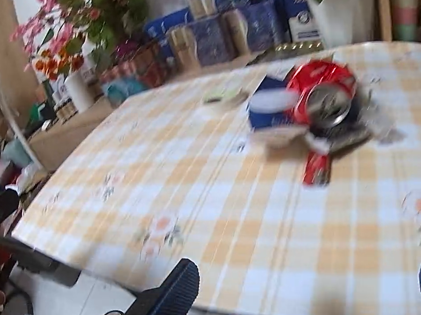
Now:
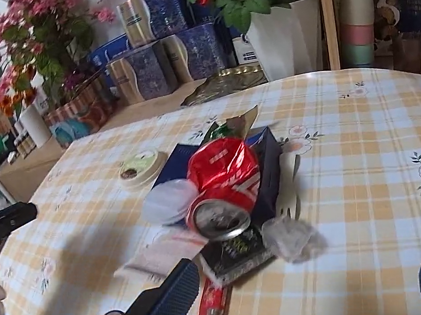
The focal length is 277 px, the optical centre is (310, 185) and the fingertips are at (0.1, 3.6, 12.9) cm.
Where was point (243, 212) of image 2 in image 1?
[347, 100]
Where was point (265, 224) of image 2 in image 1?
[362, 110]
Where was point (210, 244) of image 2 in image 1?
[313, 129]
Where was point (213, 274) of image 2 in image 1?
[323, 141]
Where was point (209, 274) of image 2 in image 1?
[316, 145]
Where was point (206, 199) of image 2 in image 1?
[322, 85]
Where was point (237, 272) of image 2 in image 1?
[342, 141]
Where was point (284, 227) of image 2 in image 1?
[375, 115]
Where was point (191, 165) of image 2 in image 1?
[292, 77]
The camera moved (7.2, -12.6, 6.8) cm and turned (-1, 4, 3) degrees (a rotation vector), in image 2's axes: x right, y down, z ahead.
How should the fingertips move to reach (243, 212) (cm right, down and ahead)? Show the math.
Match in image 1: (347, 100)
Lens distortion: small
Corrected for the turn = (347, 100) rotated by (1, -4, -3) degrees = (323, 94)
Disparity in y = 94 − 212 = -118 px
Pixels from centre = 94 − 185 = -91 px
Depth = (focal length × move down − pixels from centre × move ahead) / disparity = (277 × (-12.6) − (-91) × 6.8) / (-118) = (-3490.2 − (-618.8)) / (-118) = -2871.4 / (-118) = 24.3 cm
Right of the camera ≈ -6.0 cm
Down from the camera ≈ 2.5 cm
Offset = (right, down, depth) − fingertips = (-6.0, 2.5, 24.3) − (0.1, 3.6, 12.9) = (-6.1, -1.1, 11.4) cm
Would closing now pinch that exact spot? no
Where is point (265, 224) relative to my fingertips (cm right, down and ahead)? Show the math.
Match in image 1: (362, 110)
Lens distortion: small
Corrected for the turn = (362, 110) rotated by (1, -4, -3) degrees = (338, 103)
Disparity in y = 103 − 224 = -121 px
Pixels from centre = 103 − 185 = -82 px
Depth = (focal length × move down − pixels from centre × move ahead) / disparity = (277 × (-12.6) − (-82) × 6.8) / (-121) = (-3490.2 − (-557.6)) / (-121) = -2932.6 / (-121) = 24.2 cm
Right of the camera = (x − centre x) × depth / focal length = (265 − 310) × 24.2 / 277 = -3.9 cm
Down from the camera = (y − centre y) × depth / focal length = (224 − 185) × 24.2 / 277 = 3.4 cm
Offset = (right, down, depth) − fingertips = (-3.9, 3.4, 24.2) − (0.1, 3.6, 12.9) = (-4.0, -0.2, 11.3) cm
Would closing now pinch that exact spot? no
